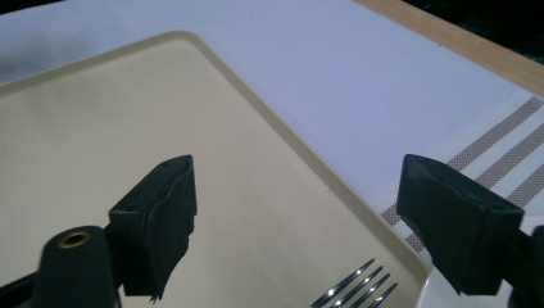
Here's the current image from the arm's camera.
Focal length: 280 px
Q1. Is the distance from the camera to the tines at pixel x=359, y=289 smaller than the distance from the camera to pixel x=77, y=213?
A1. yes

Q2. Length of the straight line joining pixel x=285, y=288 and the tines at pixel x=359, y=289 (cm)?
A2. Just about 4.6 centimeters.

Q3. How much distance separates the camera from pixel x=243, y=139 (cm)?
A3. Pixel x=243, y=139 sits about 24.7 centimeters away.

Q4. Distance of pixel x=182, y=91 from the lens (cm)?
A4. Maybe 28.7 centimeters.

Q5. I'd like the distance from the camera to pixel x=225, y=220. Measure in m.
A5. It's 0.200 meters away.

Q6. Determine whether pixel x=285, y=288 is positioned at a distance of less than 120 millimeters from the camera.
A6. no

